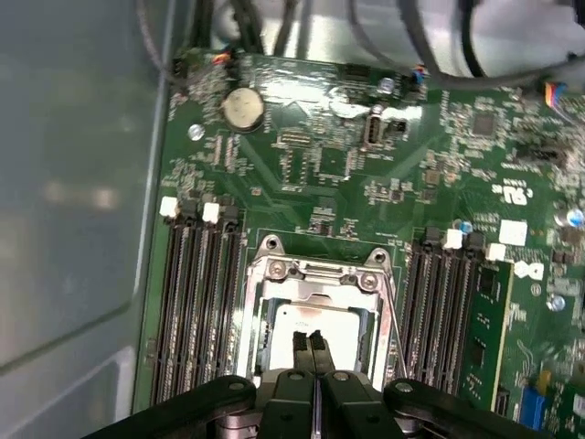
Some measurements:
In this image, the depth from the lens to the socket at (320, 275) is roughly 18.2 cm.
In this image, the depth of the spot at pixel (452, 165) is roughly 18.6 cm.
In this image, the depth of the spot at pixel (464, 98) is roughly 18.6 cm.
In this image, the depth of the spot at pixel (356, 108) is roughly 18.7 cm.
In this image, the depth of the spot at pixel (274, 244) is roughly 19.1 cm.
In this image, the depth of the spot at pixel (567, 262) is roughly 18.4 cm.
